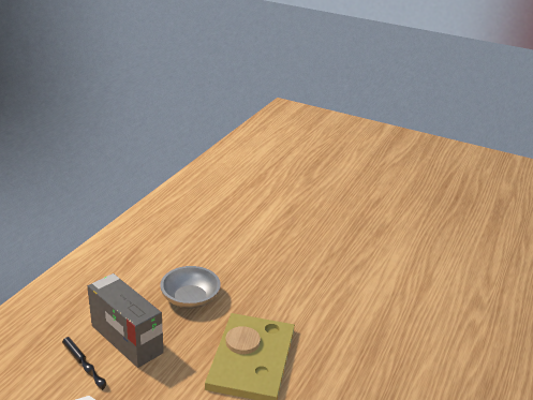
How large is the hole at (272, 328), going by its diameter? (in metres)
about 0.019 m
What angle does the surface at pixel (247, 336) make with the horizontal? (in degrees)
about 0 deg
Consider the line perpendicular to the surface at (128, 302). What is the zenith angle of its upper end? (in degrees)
about 0 deg
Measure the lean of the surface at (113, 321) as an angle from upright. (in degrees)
about 0 deg
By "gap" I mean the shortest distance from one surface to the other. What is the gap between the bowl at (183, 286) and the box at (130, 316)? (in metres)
about 0.055 m
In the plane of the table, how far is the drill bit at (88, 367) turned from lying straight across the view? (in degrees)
about 49 deg
